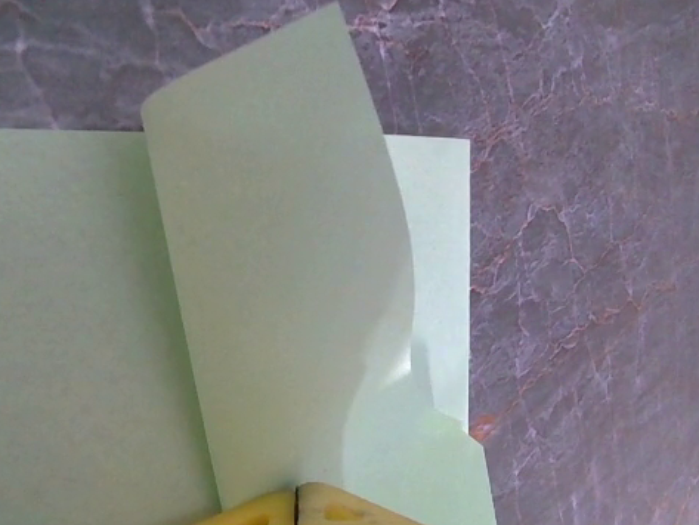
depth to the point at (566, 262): 15.2 centimetres
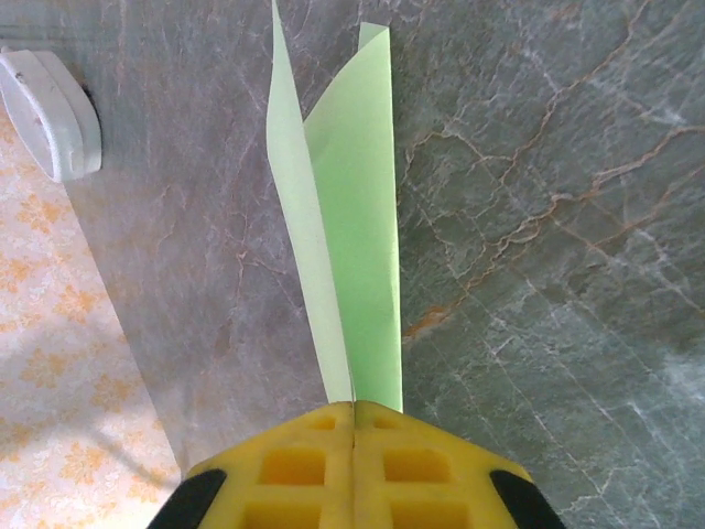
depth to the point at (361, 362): 16.3 centimetres
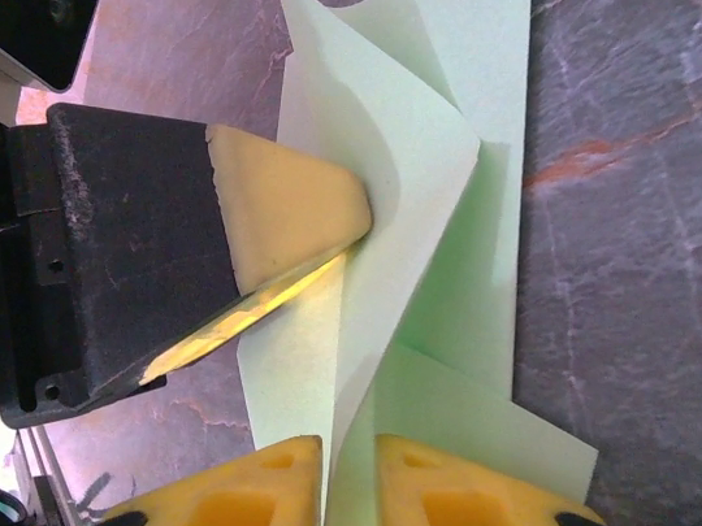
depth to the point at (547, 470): 8.0 centimetres
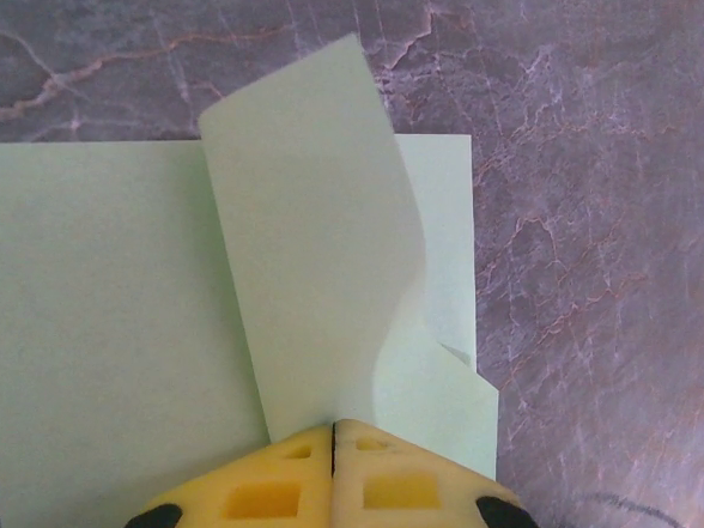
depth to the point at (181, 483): 7.4 centimetres
